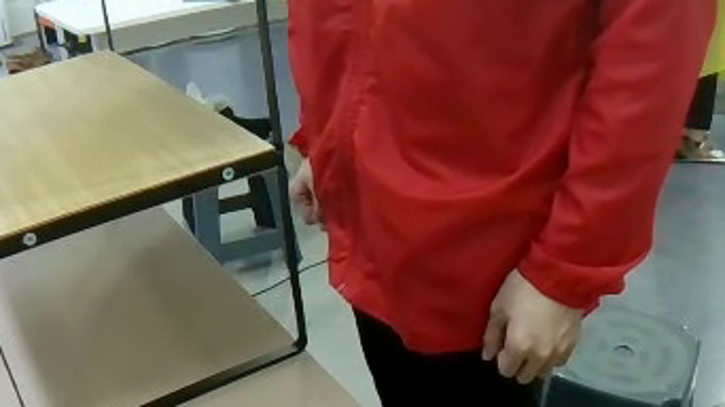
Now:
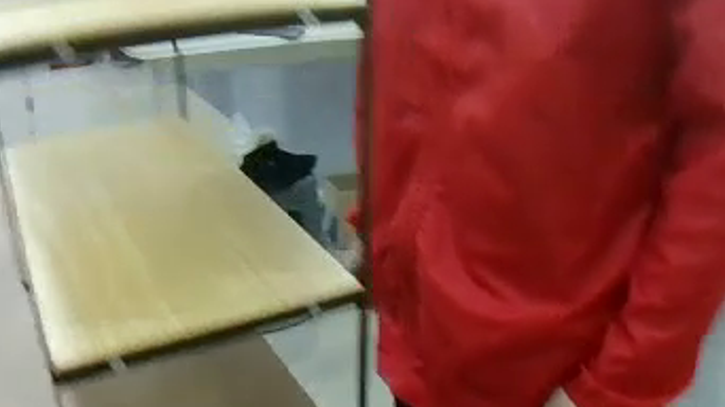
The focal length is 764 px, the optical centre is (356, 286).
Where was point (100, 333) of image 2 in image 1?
[14, 213]
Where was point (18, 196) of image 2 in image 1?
out of view
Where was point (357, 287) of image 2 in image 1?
[270, 149]
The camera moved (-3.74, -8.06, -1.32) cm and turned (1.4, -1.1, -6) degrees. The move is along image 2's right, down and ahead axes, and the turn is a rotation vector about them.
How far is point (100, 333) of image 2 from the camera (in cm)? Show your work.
Match in image 1: (14, 213)
Lens distortion: too large to triangulate
Estimated depth ≈ 44.3 cm
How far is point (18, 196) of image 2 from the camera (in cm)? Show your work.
Match in image 1: out of view, so can't triangulate
Estimated depth ≈ 61.4 cm
